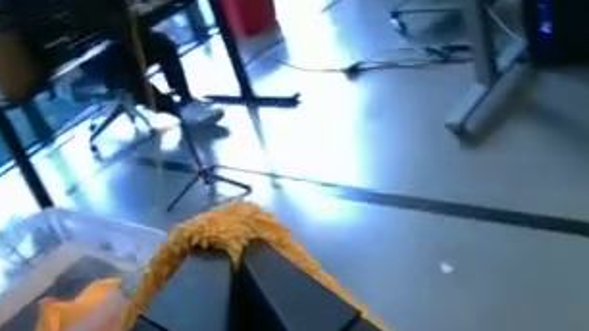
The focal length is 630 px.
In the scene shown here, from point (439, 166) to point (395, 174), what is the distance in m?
0.168

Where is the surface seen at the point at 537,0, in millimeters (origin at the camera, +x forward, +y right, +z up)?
(2892, 1019, 706)

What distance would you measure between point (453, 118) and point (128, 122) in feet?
7.057

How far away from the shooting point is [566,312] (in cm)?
176.5

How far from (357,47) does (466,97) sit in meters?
1.243

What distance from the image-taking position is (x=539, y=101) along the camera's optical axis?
2779 millimetres

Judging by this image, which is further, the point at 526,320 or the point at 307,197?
the point at 307,197

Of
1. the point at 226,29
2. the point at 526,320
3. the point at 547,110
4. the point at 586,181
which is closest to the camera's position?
the point at 526,320

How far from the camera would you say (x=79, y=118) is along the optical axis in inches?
163.76

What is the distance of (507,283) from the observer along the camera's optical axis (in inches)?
75.29

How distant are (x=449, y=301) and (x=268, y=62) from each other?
268.0 centimetres

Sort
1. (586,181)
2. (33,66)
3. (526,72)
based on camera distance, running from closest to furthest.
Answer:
(586,181)
(33,66)
(526,72)

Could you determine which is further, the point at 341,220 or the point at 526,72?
the point at 526,72

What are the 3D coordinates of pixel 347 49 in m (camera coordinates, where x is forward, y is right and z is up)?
(3.992, 0.309, 0.722)

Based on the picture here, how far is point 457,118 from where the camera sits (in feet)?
8.997

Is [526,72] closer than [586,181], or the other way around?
[586,181]

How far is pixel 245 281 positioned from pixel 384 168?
8.609ft

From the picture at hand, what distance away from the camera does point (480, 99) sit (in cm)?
281.4

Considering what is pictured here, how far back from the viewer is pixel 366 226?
2.359 meters

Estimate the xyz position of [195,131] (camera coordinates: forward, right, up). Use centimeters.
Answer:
(362.5, -58.5, 19.7)

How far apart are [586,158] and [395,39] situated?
1758 millimetres

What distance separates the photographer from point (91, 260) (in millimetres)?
885

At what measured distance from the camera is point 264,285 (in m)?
0.086
